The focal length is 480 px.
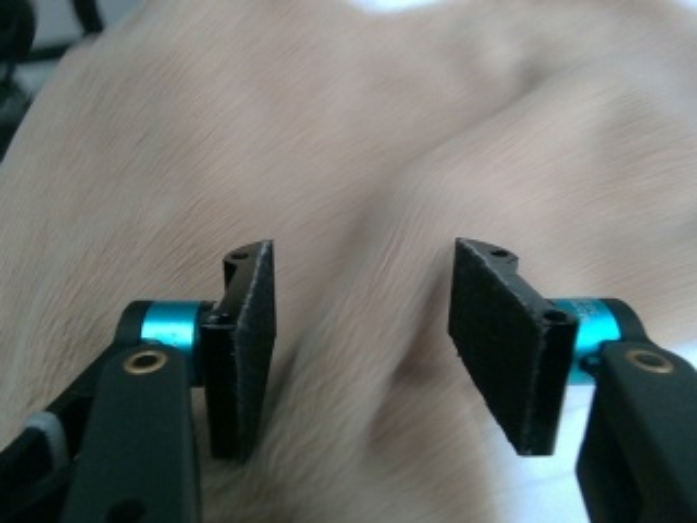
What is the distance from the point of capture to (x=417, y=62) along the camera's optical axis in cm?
26.4

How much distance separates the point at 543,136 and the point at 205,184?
141 mm

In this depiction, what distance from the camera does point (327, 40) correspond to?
24.9 centimetres

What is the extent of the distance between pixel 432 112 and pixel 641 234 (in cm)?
10.7

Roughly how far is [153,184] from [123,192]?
0.01 meters

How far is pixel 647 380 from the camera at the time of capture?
0.218 feet

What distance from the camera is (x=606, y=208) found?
19.6 cm

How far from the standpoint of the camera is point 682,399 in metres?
0.06

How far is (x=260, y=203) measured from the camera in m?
0.19

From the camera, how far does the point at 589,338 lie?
0.08 meters

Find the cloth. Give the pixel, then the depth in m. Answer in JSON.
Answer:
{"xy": [399, 140], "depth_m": 0.223}

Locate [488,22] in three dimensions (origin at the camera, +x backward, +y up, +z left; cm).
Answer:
(-29.4, 14.6, -8.5)

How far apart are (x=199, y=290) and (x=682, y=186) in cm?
20.4

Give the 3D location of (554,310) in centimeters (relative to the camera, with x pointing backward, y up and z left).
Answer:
(-7.7, -0.8, -3.2)

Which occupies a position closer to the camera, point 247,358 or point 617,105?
point 247,358

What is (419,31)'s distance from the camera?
0.28m

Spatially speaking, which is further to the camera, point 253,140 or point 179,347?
point 253,140

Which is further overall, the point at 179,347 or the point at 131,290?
the point at 131,290
